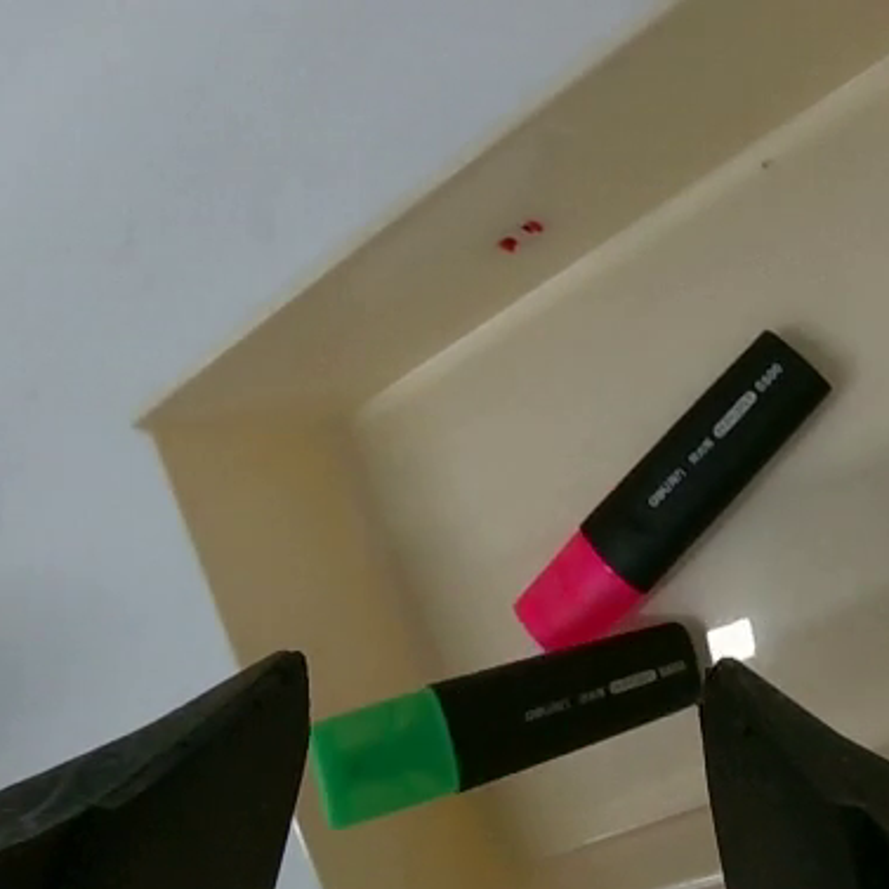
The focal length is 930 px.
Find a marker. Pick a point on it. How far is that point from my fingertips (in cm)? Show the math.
Where the fingertips would meet: pixel (500, 678), depth ≈ 14.9 cm
Marker: pixel (451, 736), depth ≈ 21.7 cm
Ahead = object depth − fingertip depth = 21.7 − 14.9 = 6.8 cm
Right of the fingertips ≈ -1.4 cm
Down from the fingertips ≈ 2.2 cm
Total distance = √(ahead² + right² + down²) = √(6.8² + (-1.4)² + 2.2²) = 7.3 cm
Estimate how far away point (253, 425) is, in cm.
28.1
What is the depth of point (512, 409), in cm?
28.0
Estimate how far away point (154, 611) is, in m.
0.36
